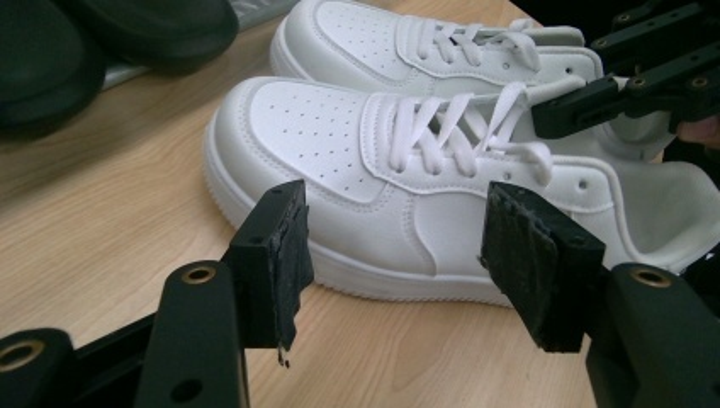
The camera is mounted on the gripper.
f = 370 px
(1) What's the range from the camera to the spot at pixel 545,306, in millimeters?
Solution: About 77 millimeters from the camera.
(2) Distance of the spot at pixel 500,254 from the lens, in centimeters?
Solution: 9.7 centimeters, roughly.
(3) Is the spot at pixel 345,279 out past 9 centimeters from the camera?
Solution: yes
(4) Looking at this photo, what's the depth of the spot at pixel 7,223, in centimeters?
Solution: Looks like 16.7 centimeters.
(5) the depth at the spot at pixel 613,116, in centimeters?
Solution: It's roughly 18.9 centimeters from the lens.
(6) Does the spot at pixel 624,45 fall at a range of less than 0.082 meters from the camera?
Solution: no
